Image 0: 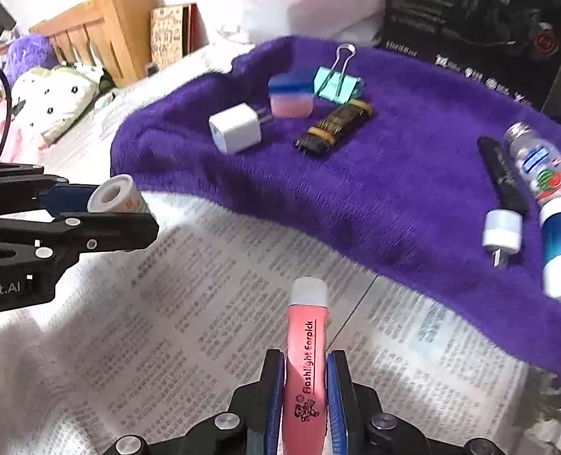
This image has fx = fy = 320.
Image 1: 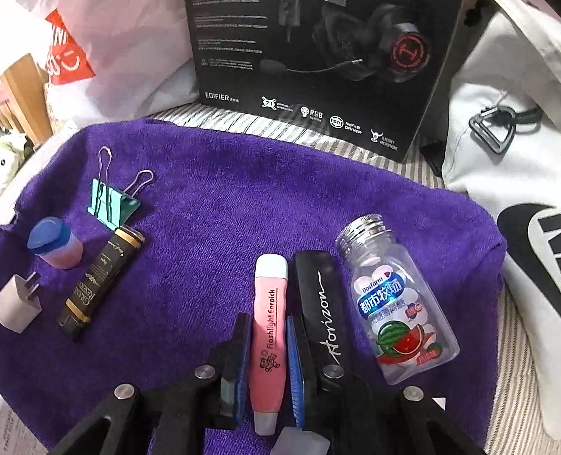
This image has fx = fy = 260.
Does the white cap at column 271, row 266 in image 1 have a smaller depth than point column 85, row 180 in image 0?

yep

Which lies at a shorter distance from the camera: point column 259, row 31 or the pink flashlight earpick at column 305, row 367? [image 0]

pink flashlight earpick at column 305, row 367

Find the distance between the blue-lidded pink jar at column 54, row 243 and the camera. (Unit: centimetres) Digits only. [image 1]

11.3

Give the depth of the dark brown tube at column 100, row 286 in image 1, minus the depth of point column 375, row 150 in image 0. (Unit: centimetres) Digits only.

-10.2

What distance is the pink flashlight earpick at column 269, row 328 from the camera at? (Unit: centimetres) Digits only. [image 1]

11.2

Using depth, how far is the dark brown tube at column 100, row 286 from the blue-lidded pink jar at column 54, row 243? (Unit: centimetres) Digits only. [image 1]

4.3

